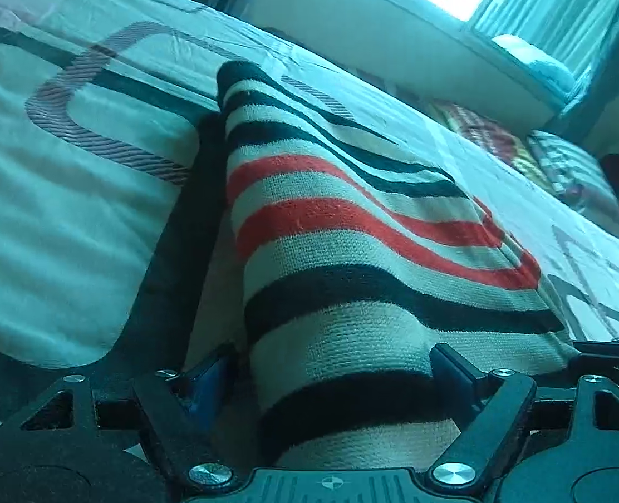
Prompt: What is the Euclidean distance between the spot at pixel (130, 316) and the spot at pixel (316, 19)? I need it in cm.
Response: Around 185.6 cm

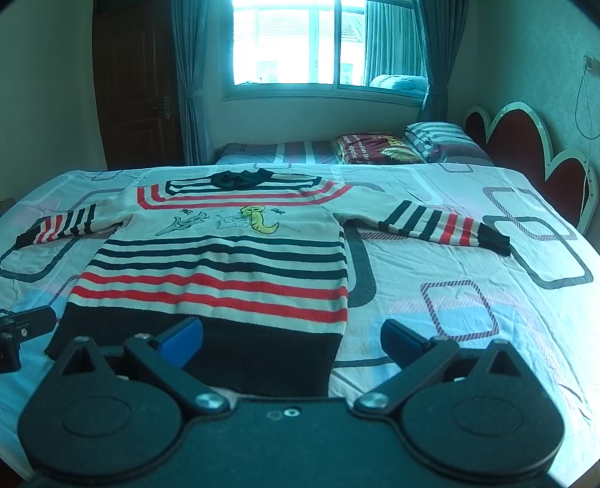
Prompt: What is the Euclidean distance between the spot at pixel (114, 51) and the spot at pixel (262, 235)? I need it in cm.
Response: Around 234.6 cm

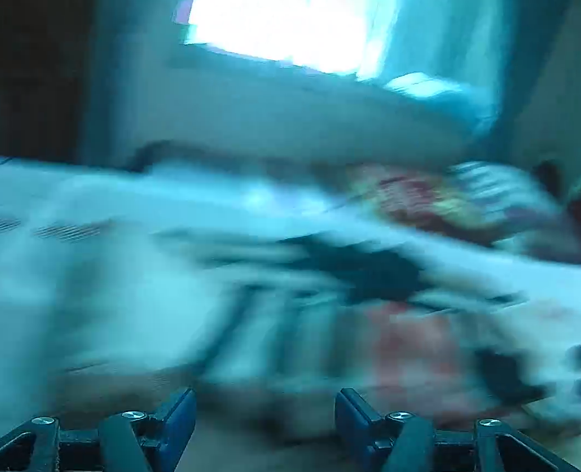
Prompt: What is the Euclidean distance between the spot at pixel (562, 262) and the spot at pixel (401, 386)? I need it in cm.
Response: Around 158.5 cm

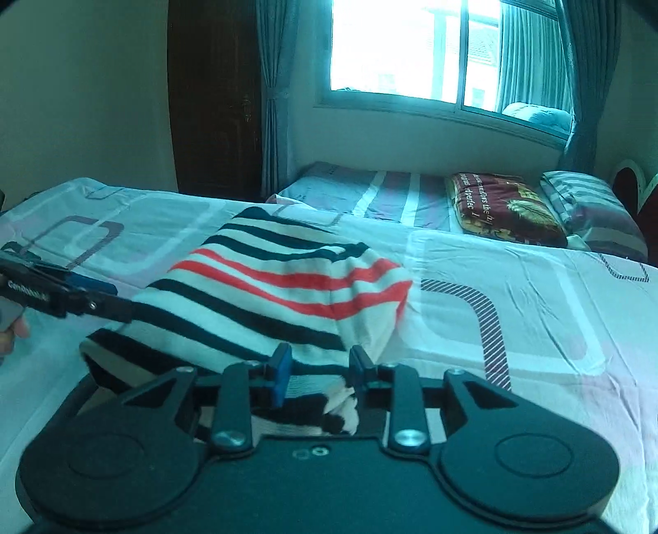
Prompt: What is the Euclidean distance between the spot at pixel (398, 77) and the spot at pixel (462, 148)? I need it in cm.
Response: Around 58.3 cm

